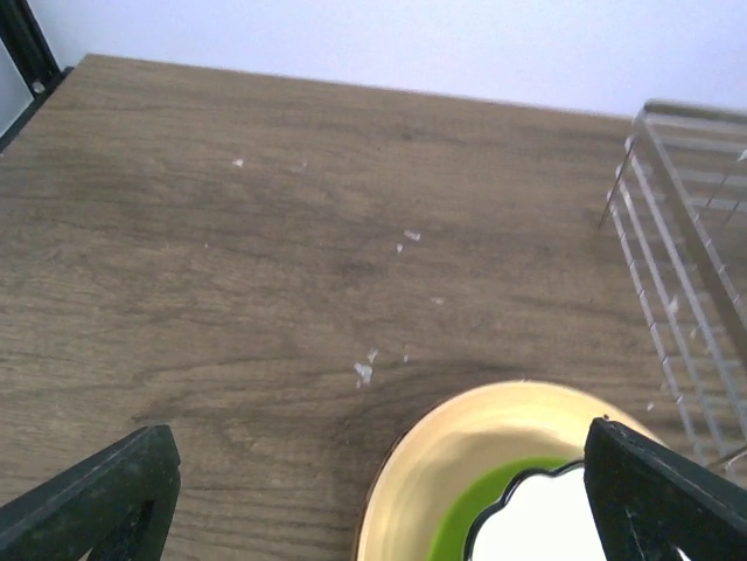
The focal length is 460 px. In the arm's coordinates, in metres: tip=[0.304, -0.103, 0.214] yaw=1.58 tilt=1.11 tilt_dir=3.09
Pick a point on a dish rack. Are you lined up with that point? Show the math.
Dish rack: pixel (675, 207)
Spot straight below the gripper: below the picture
Offset right in the picture ≈ 0.211 m
Offset up in the picture ≈ 0.195 m
Picture right, in the arm's axes = (cos(yaw), sin(yaw)) = (cos(1.58), sin(1.58)) = (-0.009, 1.000)
Picture up, in the arm's axes = (-sin(yaw), cos(yaw)) = (-1.000, -0.009)
Move = offset right · picture right + offset up · picture up = 0.211 · (-0.009, 1.000) + 0.195 · (-1.000, -0.009) = (-0.197, 0.209) m
New position = tip + move = (0.304, -0.103) + (-0.197, 0.209) = (0.107, 0.106) m
Length of the move = √((-0.197)² + 0.209²) = 0.287 m
Lined up (within 0.02 m)? 0.287 ≥ 0.02, so no
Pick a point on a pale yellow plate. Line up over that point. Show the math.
Pale yellow plate: pixel (494, 426)
Spot straight below the gripper: below the picture
Offset right in the picture ≈ 0.085 m
Offset up in the picture ≈ 0.068 m
Picture right, in the arm's axes = (cos(yaw), sin(yaw)) = (cos(1.58), sin(1.58)) = (-0.009, 1.000)
Picture up, in the arm's axes = (-sin(yaw), cos(yaw)) = (-1.000, -0.009)
Move = offset right · picture right + offset up · picture up = 0.085 · (-0.009, 1.000) + 0.068 · (-1.000, -0.009) = (-0.069, 0.084) m
New position = tip + move = (0.304, -0.103) + (-0.069, 0.084) = (0.235, -0.019) m
Length of the move = √((-0.069)² + 0.084²) = 0.109 m
Lined up already (within 0.02 m)? 0.109 ≥ 0.02, so no
